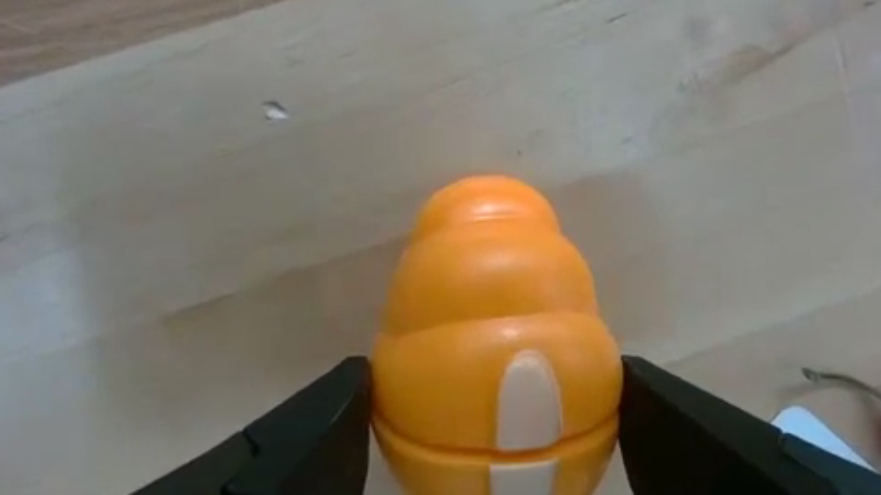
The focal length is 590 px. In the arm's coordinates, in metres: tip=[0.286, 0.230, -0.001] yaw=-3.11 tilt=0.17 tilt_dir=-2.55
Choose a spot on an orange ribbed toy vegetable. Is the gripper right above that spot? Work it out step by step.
Orange ribbed toy vegetable: at (496, 390)
Where the gripper would land: (504, 388)
Error right in the picture ≈ -0.006 m
Error up in the picture ≈ 0.009 m
Picture right, in the arm's axes = (cos(yaw), sin(yaw)) = (cos(-3.11), sin(-3.11)) = (-1.000, -0.032)
Picture up, in the arm's axes = (-sin(yaw), cos(yaw)) = (0.032, -1.000)
Move = error right * picture right + error up * picture up = -0.006 * (-1.000, -0.032) + 0.009 * (0.032, -1.000) = (0.006, -0.009) m
Goal = tip + move = (0.286, 0.230) + (0.006, -0.009) = (0.292, 0.221) m
Length of the move = sqrt(0.006^2 + (-0.009)^2) = 0.011 m
Lined up (within 0.02 m)? 0.011 < 0.02, so yes
